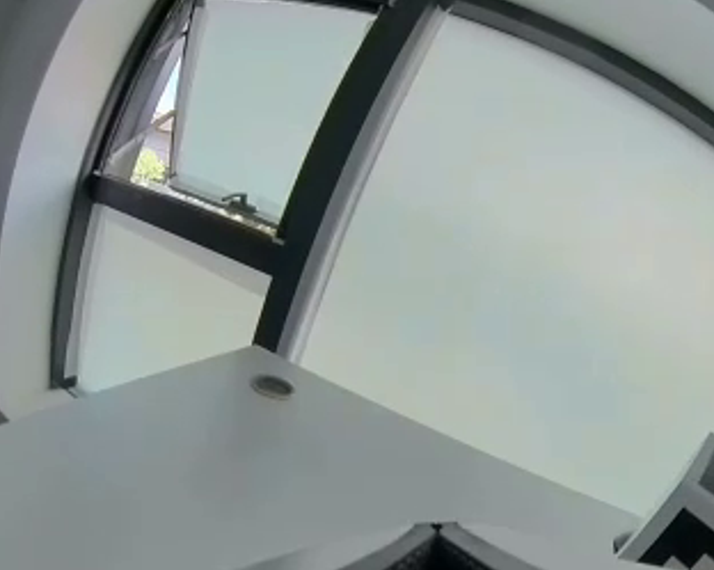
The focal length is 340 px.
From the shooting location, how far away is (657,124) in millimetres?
674

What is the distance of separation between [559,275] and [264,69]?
109.1 cm

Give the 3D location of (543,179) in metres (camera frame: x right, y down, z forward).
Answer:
(0.442, -0.276, 0.767)

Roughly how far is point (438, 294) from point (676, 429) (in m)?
0.79

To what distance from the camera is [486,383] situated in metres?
0.81

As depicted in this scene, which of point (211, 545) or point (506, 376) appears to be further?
point (506, 376)

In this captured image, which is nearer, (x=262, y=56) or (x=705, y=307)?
(x=705, y=307)

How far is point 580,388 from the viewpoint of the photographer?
73.2 centimetres

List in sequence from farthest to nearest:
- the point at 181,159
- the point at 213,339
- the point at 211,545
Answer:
the point at 181,159
the point at 213,339
the point at 211,545

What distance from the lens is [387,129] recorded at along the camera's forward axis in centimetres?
87.6

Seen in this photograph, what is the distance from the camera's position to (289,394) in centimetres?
47.6

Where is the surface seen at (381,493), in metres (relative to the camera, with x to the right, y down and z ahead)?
(0.018, 0.216, 0.319)

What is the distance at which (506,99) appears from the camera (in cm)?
79.3

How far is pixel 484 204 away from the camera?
0.81 metres

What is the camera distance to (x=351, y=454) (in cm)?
37.7

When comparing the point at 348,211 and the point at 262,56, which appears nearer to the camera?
the point at 348,211

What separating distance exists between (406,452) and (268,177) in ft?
3.28

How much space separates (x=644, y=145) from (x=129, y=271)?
61.87 inches

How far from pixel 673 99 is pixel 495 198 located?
0.56m

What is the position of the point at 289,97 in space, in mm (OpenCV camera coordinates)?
(-222, -583, 1064)

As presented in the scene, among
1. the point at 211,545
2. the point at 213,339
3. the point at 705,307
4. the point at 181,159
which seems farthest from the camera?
the point at 181,159

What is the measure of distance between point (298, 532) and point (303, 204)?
73.9 centimetres

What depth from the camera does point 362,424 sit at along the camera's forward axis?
0.46 metres
